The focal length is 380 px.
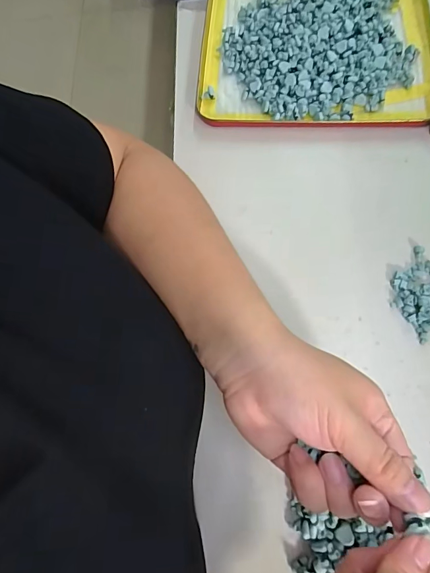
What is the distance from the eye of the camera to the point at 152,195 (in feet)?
0.961

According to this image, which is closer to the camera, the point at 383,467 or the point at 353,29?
the point at 383,467

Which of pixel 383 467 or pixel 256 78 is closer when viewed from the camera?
pixel 383 467

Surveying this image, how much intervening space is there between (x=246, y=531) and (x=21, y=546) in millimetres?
175

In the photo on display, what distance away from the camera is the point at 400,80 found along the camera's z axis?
0.370m

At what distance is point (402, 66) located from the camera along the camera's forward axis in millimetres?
371

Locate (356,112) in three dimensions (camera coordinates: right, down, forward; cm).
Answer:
(14.1, -17.3, 36.6)

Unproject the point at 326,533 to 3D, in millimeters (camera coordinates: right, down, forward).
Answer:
(74, 162, 260)

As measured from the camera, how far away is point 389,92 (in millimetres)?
370

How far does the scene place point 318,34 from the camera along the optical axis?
0.380 m

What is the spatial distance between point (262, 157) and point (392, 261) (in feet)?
0.518

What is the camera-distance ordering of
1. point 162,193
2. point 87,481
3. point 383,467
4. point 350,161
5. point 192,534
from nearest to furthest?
point 87,481
point 383,467
point 192,534
point 162,193
point 350,161

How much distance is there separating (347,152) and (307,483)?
28.8 cm

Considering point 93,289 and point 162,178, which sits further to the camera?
point 162,178

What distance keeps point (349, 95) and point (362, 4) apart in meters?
0.127

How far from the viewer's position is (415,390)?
0.288 m

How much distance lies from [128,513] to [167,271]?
13.6cm

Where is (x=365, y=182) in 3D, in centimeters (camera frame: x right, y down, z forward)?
(13.9, -9.6, 34.5)

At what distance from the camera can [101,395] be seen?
0.195 meters

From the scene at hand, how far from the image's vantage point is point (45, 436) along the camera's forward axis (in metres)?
0.164

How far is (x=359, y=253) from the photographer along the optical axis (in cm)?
32.7

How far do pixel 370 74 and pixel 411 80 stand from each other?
0.141 ft

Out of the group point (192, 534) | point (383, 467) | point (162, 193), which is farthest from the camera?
point (162, 193)
